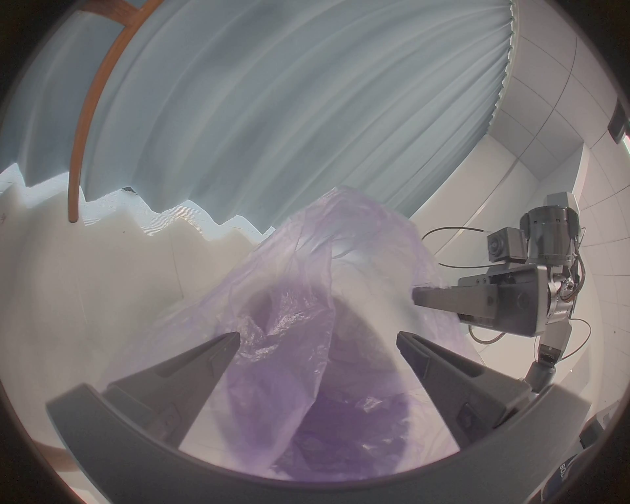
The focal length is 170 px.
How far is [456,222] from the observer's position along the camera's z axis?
5.578ft

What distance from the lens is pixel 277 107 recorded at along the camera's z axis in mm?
368

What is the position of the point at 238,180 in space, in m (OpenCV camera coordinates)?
(-0.224, -0.209, 0.447)

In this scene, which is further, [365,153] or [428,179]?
[428,179]

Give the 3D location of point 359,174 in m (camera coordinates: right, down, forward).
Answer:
(0.208, -0.366, 0.743)

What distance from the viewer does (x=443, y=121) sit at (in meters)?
0.721

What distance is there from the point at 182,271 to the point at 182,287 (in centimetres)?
4.6

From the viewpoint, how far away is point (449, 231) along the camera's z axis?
1743 millimetres

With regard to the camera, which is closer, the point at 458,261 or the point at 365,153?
the point at 365,153

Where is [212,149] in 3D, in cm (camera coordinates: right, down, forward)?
(-25.5, -25.7, 34.2)

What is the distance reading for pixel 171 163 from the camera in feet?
0.922

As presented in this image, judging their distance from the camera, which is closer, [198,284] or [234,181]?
[198,284]

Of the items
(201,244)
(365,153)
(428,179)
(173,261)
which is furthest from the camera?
(428,179)

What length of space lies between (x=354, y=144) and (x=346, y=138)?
2.55 inches

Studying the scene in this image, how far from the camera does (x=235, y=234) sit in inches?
24.08

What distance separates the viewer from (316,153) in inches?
21.60

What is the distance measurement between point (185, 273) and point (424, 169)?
1.535 metres

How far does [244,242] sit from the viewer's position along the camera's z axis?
64.1 centimetres

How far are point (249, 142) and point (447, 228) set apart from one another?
225.4 centimetres

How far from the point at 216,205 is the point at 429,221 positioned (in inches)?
87.58

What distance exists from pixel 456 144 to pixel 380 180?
107.4 centimetres

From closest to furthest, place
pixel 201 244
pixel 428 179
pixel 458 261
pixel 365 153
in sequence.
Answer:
pixel 201 244
pixel 365 153
pixel 428 179
pixel 458 261

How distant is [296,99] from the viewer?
361 millimetres
